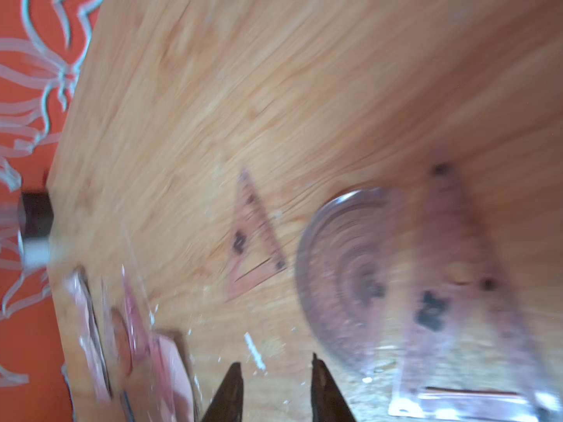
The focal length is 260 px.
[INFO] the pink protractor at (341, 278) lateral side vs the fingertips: right
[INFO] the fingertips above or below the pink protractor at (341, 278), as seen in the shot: below
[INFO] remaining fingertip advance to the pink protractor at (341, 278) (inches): 2.4
